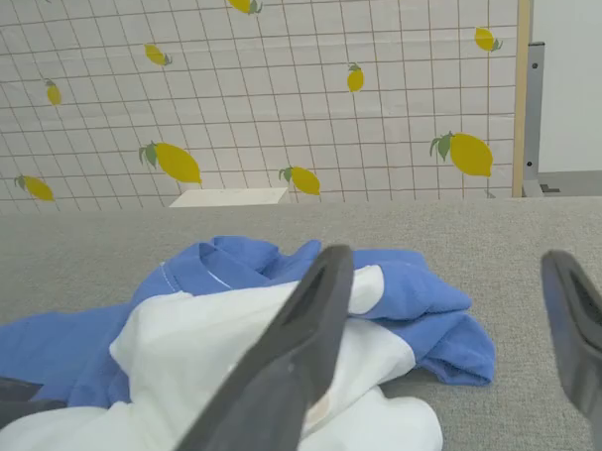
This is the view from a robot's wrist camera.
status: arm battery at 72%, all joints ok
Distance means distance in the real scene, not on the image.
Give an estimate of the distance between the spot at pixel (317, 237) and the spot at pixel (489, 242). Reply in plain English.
A string stretched from the spot at pixel (317, 237) to the spot at pixel (489, 242) would measure 134 mm.

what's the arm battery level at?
the arm battery is at 72%.

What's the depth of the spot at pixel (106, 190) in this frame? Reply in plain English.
Along the camera's viewing axis, the spot at pixel (106, 190) is 1160 mm out.

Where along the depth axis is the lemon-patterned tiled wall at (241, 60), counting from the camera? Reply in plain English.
The camera sees the lemon-patterned tiled wall at (241, 60) at a depth of 924 mm.

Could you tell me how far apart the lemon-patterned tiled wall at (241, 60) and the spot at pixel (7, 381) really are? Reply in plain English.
The vector from the lemon-patterned tiled wall at (241, 60) to the spot at pixel (7, 381) has a length of 735 mm.

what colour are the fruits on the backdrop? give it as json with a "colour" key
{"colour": "yellow"}

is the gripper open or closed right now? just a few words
it's open

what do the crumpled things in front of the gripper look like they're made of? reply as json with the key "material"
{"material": "fabric"}

